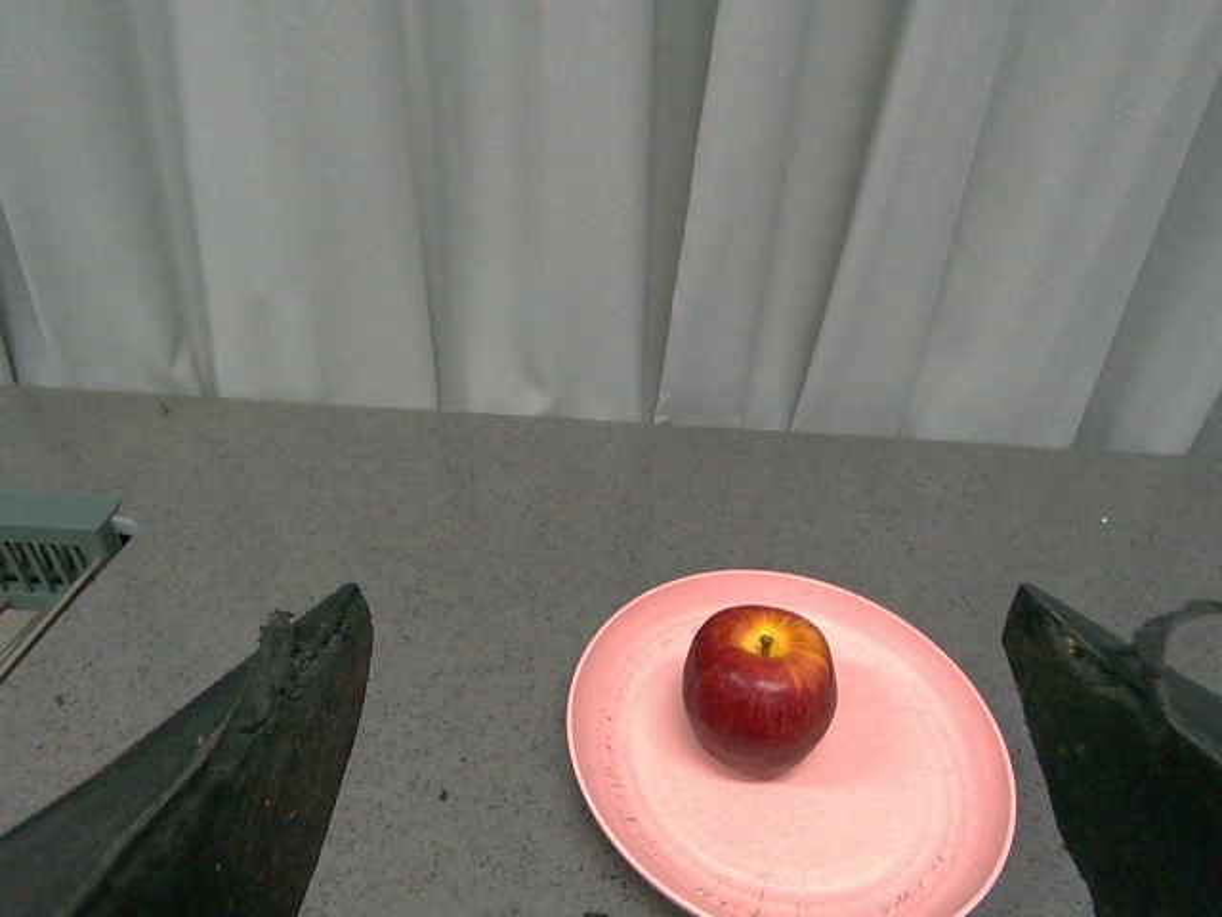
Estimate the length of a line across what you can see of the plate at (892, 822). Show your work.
Actual size ≈ 22.4 cm
Edges: (569, 744), (1003, 744)
Size in pixels = 1003 - 569 = 434 px
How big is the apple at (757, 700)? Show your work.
Actual size ≈ 8.3 cm
Edges: (745, 775), (773, 607)
Size in pixels = sqrt((773 - 745)^2 + (775 - 607)^2) = 170 px
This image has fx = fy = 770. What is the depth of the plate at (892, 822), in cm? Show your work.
Distance = focal length * actual size / size in pixels = 770 * 22.4 / 434 = 39.7 cm
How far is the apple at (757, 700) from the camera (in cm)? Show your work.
Distance = focal length * actual size / size in pixels = 770 * 8.3 / 170 = 37.6 cm
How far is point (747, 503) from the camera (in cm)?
60.7
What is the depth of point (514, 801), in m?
0.380
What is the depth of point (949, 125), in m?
0.552
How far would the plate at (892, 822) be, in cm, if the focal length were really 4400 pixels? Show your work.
Distance = focal length * actual size / size in pixels = 4400 * 22.4 / 434 = 227.1 cm
